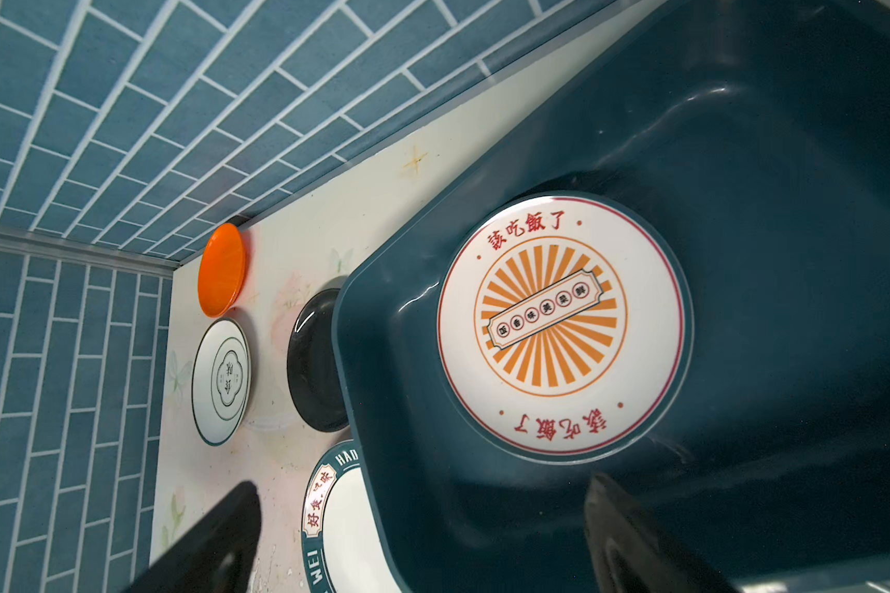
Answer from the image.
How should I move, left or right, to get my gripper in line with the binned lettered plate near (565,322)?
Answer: right
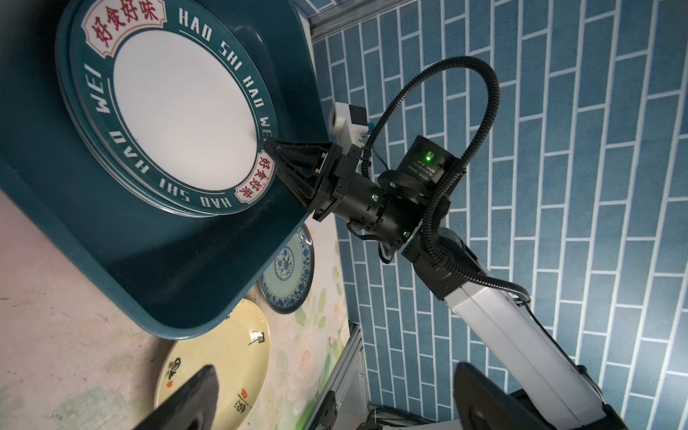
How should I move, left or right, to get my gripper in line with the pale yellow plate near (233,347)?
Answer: left
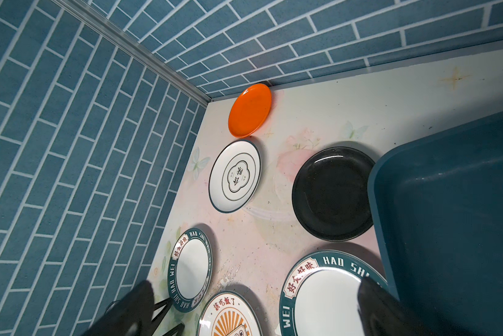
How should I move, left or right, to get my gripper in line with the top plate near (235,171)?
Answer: left
